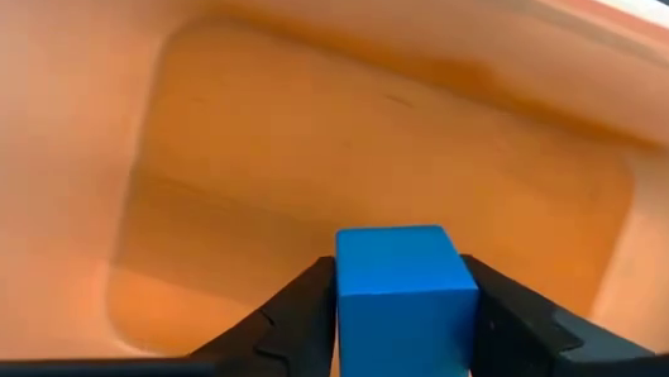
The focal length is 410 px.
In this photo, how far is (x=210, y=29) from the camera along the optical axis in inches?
5.01

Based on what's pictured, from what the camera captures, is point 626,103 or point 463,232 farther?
point 463,232

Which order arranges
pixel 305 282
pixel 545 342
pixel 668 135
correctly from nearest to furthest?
pixel 545 342 → pixel 305 282 → pixel 668 135

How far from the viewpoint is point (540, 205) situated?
0.460 ft

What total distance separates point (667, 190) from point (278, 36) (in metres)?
0.139

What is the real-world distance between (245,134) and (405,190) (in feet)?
0.181

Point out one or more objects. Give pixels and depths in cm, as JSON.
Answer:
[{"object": "blue cube", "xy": [402, 305], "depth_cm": 8.3}]

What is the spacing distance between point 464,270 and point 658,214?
0.098 m

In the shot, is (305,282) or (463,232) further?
(463,232)

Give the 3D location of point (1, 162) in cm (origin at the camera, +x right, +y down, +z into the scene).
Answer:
(-10.1, -0.8, 13.1)

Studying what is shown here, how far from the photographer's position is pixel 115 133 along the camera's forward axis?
132 millimetres

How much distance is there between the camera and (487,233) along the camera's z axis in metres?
0.141

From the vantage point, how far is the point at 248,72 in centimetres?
13.0

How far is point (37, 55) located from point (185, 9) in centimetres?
4.6

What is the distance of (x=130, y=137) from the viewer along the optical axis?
0.132 metres

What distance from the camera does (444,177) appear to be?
0.452 feet

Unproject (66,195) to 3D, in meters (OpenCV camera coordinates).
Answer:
(-0.084, 0.002, 0.133)

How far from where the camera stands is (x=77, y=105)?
0.427 feet
